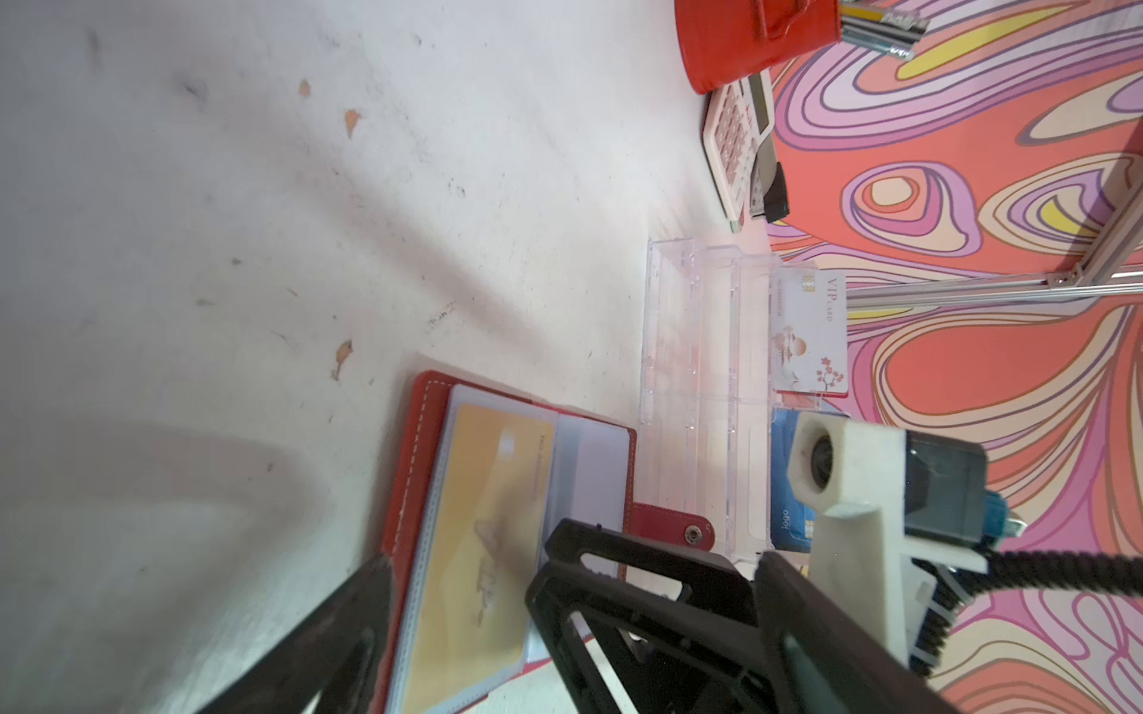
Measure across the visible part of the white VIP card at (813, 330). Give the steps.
Actual size: about 5.6 cm
Edges: (770, 331), (846, 330)
Apparent size = sqrt((846 - 770)^2 + (331 - 330)^2) = 76 px
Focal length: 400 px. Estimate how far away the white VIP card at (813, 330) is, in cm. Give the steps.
Distance from the camera = focal length * actual size / apparent size = 400 * 5.6 / 76 = 29.5 cm
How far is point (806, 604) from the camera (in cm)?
7.5
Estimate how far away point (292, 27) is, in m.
0.103
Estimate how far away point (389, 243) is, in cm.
12.4
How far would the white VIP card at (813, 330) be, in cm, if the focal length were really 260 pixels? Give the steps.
Distance from the camera = focal length * actual size / apparent size = 260 * 5.6 / 76 = 19.2 cm
